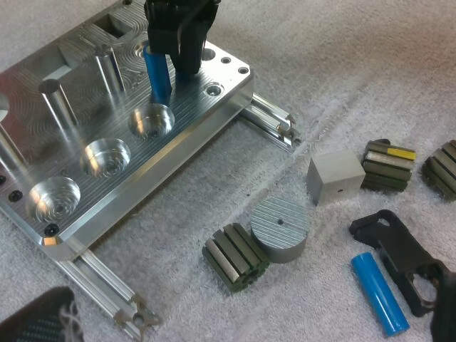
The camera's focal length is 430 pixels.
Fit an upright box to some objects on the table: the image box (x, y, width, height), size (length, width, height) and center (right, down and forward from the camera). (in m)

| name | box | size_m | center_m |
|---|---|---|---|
| round metal cylinder | [38, 79, 39, 50] | [0.017, 0.015, 0.096] | [-0.134, -0.035, 0.377] |
| round metal cylinder | [251, 197, 59, 67] | [0.047, 0.045, 0.028] | [0.041, 0.051, 0.356] |
| black plastic part | [349, 210, 101, 107] | [0.085, 0.041, 0.017] | [0.140, 0.071, 0.349] |
| round metal cylinder | [95, 44, 30, 51] | [0.015, 0.015, 0.097] | [-0.100, -0.069, 0.399] |
| metal cube | [306, 150, 60, 55] | [0.041, 0.031, 0.036] | [0.092, 0.008, 0.380] |

